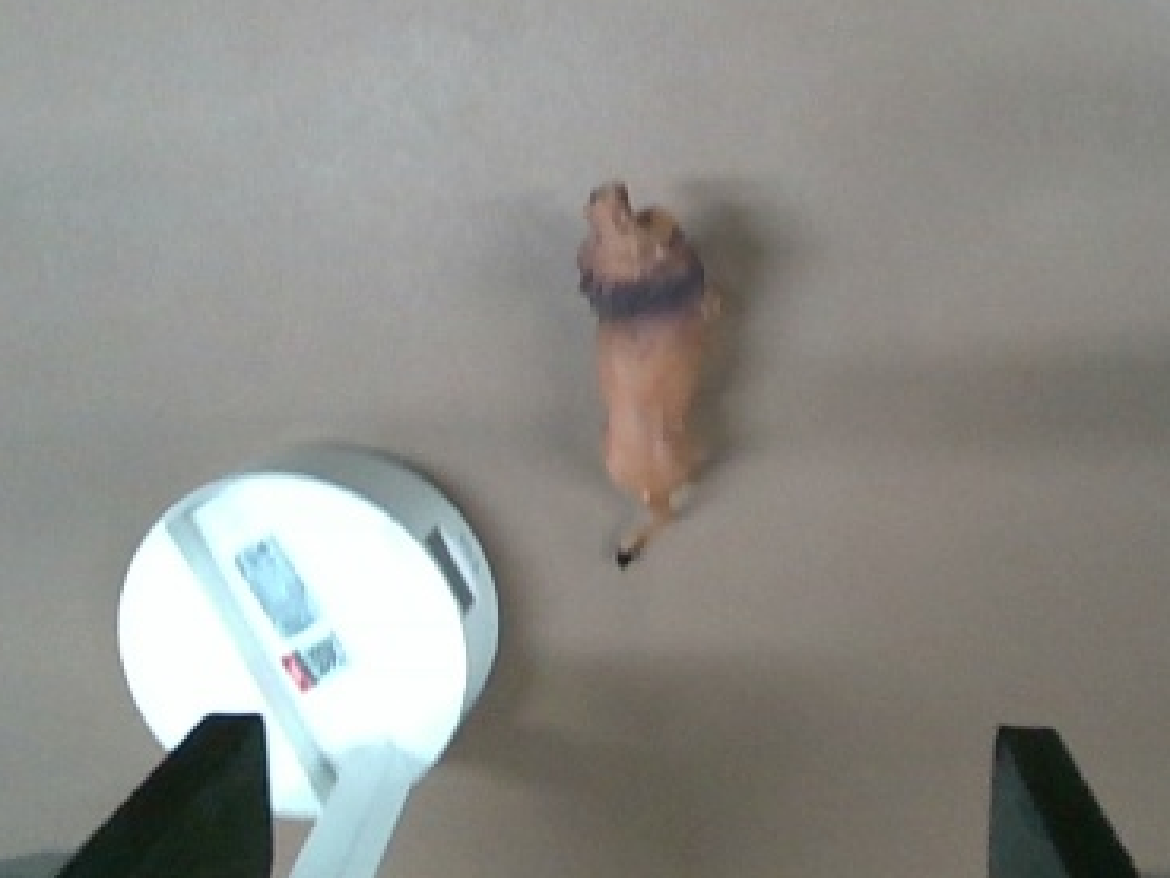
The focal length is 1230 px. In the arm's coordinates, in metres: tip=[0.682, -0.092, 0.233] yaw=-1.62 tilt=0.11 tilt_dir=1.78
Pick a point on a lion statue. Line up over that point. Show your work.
Lion statue: at (648, 353)
Where the gripper would land: (756, 441)
Offset right in the image ≈ -0.024 m
Offset up in the image ≈ 0.037 m
Image right, in the arm's axes = (cos(yaw), sin(yaw)) = (cos(-1.62), sin(-1.62)) = (-0.049, -0.999)
Image up, in the arm's axes = (-sin(yaw), cos(yaw)) = (0.999, -0.049)
Move = offset right × image right + offset up × image up = -0.024 × (-0.049, -0.999) + 0.037 × (0.999, -0.049) = (0.038, 0.022) m
Goal = tip + move = (0.682, -0.092) + (0.038, 0.022) = (0.720, -0.070) m
Length of the move = √(0.038² + 0.022²) = 0.044 m
Already lined up (within 0.02 m)? 0.044 ≥ 0.02, so no
